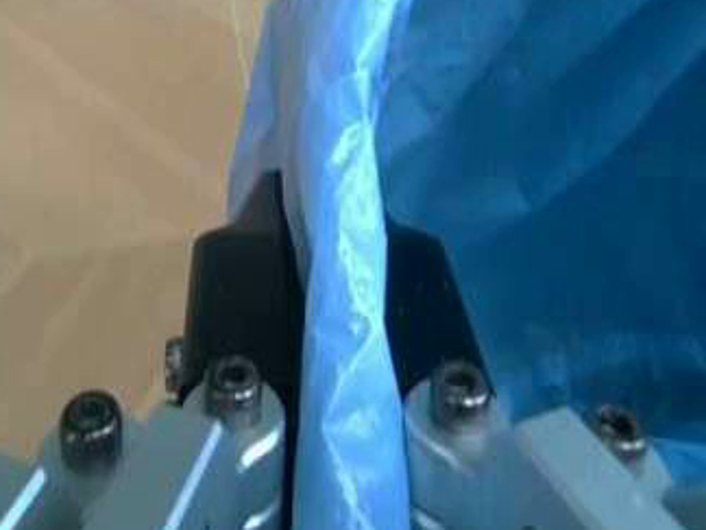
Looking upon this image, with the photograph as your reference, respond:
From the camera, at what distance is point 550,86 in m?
0.210

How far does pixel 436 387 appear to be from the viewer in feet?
0.294

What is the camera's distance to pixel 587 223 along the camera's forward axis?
24.4cm

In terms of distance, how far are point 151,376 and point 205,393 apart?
447 mm

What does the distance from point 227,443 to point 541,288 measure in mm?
193

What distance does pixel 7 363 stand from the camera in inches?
20.29

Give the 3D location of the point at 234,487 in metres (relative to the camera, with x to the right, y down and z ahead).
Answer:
(-0.015, 0.021, 0.087)

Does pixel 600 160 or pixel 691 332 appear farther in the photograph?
pixel 691 332

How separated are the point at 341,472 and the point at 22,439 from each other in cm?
47.6

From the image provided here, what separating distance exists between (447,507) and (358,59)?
0.142 ft

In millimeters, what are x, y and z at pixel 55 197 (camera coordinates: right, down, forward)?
(-263, -44, 590)

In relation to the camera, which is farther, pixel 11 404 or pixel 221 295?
pixel 11 404

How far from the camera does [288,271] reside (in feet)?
0.361

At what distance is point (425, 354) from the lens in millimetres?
98

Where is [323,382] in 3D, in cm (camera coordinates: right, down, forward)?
(-0.4, 1.0, 8.5)

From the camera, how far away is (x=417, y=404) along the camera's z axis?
0.301 ft

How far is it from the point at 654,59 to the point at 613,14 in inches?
0.69

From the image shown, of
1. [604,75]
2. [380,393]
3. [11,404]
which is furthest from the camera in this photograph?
[11,404]

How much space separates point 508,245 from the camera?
24.9 centimetres

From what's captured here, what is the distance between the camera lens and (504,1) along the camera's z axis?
0.183 m

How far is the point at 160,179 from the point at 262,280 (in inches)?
21.10

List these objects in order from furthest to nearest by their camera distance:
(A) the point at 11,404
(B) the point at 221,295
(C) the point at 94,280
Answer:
1. (C) the point at 94,280
2. (A) the point at 11,404
3. (B) the point at 221,295

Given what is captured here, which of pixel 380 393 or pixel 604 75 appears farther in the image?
pixel 604 75
